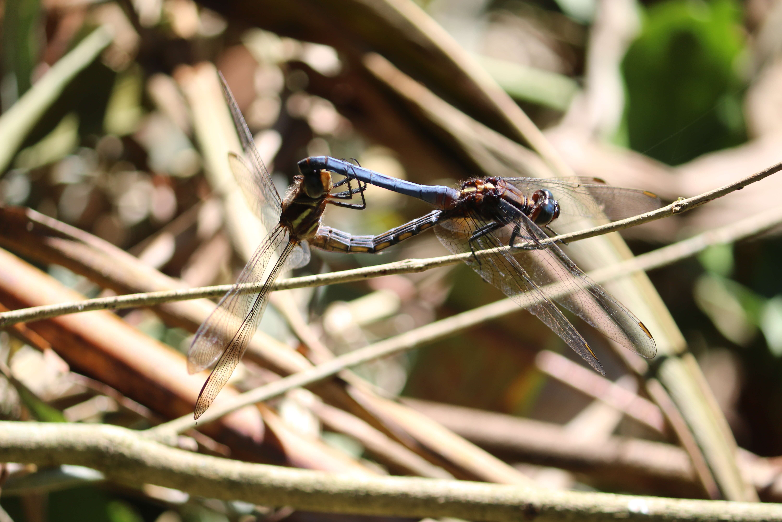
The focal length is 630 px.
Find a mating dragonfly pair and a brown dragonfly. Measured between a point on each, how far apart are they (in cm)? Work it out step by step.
Mating dragonfly pair: pixel (453, 221), depth ≈ 10.4 cm
Brown dragonfly: pixel (260, 267), depth ≈ 9.9 cm
Difference in the image plane ≈ 3.2 cm
Depth difference = 10.4 − 9.9 = 0.5 cm
Straight-line distance = √(difference in the image plane² + depth difference²) = √(3.2² + 0.5²) = 3.2 cm
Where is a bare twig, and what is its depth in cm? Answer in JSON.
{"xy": [600, 389], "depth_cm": 14.1}
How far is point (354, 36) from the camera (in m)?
0.131
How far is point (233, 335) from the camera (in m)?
0.091
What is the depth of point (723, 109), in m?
0.157
